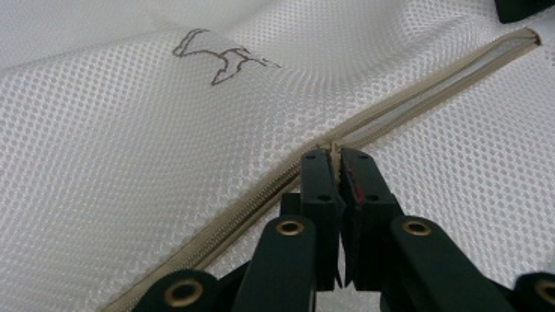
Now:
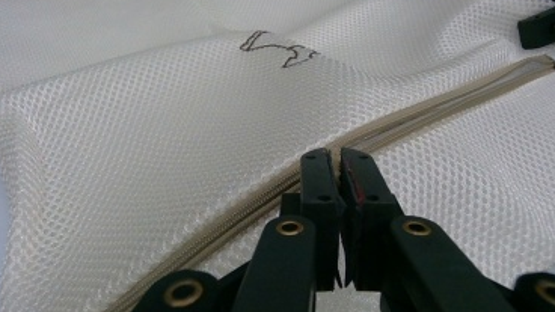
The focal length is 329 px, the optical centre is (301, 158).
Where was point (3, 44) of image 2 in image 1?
out of view
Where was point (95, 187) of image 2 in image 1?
[6, 209]
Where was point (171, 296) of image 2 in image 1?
on the gripper
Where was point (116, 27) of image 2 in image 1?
[45, 22]
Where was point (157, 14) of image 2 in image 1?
[94, 4]
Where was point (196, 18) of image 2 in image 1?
[139, 8]
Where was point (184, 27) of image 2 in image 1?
[125, 18]
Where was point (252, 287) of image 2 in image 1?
on the gripper
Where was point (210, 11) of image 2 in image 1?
out of view
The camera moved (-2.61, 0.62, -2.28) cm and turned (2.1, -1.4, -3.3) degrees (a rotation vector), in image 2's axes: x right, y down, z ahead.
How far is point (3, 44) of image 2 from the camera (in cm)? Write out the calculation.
Same point in image 1: out of view, so can't triangulate
Estimated depth ≈ 26.0 cm
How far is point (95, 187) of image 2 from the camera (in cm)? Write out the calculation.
Same point in image 1: (6, 209)
Lens distortion: small
Corrected for the turn = (6, 209) rotated by (-2.1, 1.4, 3.3) degrees = (16, 204)
Disparity in x = 16 - 95 = -79 px
Pixels from centre = 16 - 301 = -285 px
Depth = (focal length * move right - pixels from centre * move ahead) / disparity = (329 * (-2.61) - (-285) * (-2.28)) / (-79) = (-858.69 - 649.8) / (-79) = -1508.49 / (-79) = 19.1 cm
